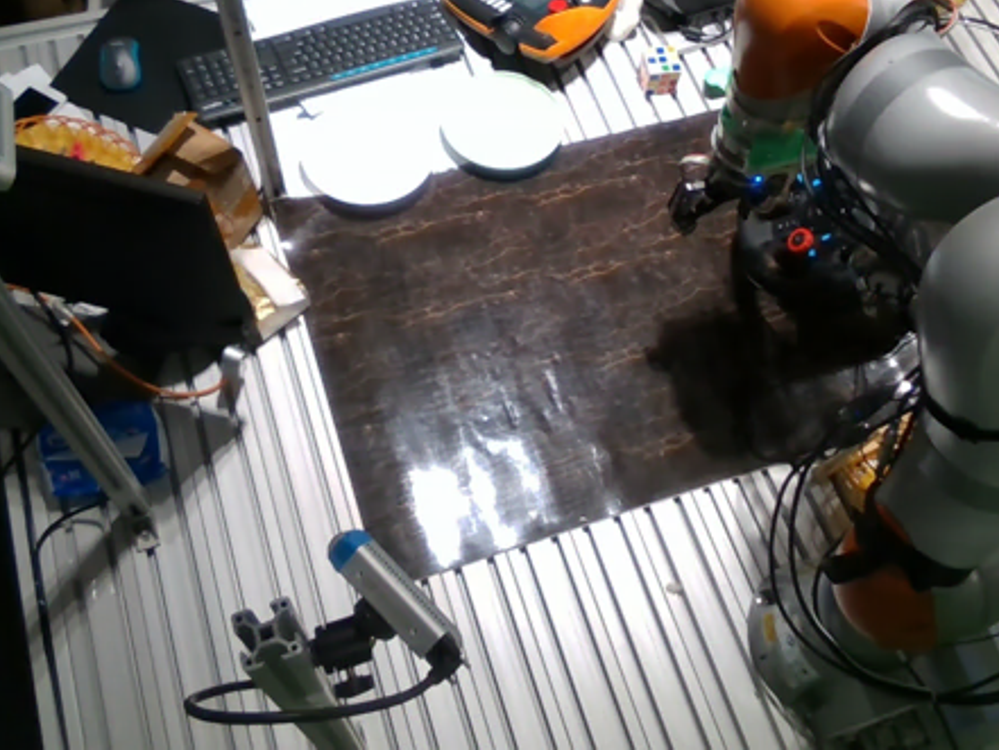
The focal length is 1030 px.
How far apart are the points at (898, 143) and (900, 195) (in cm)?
4.5
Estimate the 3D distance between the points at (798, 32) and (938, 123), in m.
0.195
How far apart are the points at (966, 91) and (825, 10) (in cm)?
18.1
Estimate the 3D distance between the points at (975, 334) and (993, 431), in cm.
11.4
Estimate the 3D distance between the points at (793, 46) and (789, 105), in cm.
9.3
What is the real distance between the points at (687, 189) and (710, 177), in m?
0.030
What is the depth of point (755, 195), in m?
1.279
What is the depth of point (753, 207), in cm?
132.1
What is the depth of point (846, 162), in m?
0.895
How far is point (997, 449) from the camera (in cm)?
81.0
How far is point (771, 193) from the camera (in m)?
1.305
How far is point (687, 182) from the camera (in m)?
1.234
